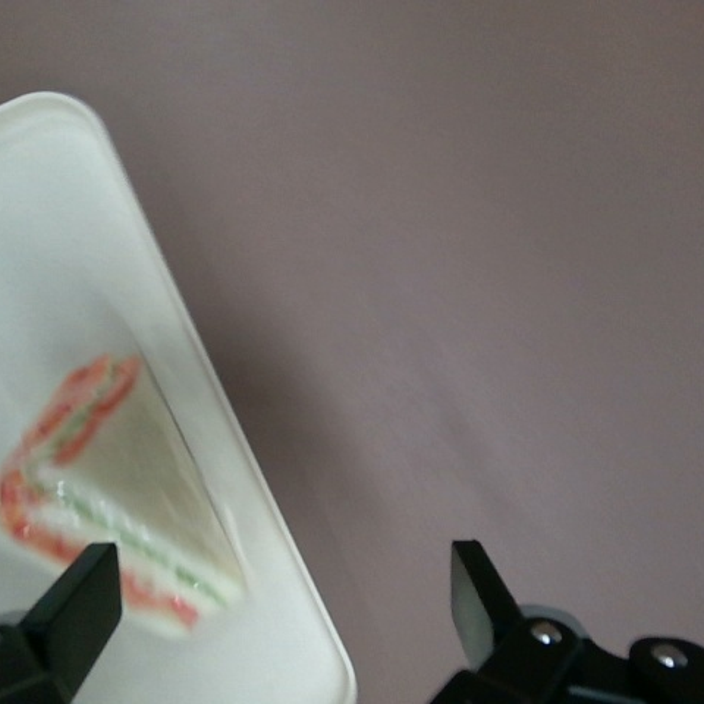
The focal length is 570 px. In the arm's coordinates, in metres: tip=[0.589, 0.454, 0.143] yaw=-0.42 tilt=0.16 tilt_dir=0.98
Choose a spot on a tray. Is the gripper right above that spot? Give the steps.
Tray: pixel (8, 264)
Spot straight below the gripper: (303, 458)
Offset right in the image ≈ -0.157 m
Offset up in the image ≈ 0.109 m
Image right, in the arm's axes = (cos(yaw), sin(yaw)) = (cos(-0.42), sin(-0.42)) = (0.913, -0.408)
Image up, in the arm's axes = (-sin(yaw), cos(yaw)) = (0.408, 0.913)
Move = offset right × image right + offset up × image up = -0.157 × (0.913, -0.408) + 0.109 × (0.408, 0.913) = (-0.099, 0.164) m
New position = tip + move = (0.589, 0.454) + (-0.099, 0.164) = (0.490, 0.618) m
Distance to move = √((-0.099)² + 0.164²) = 0.192 m
Lined up (within 0.02 m)? 0.192 ≥ 0.02, so no
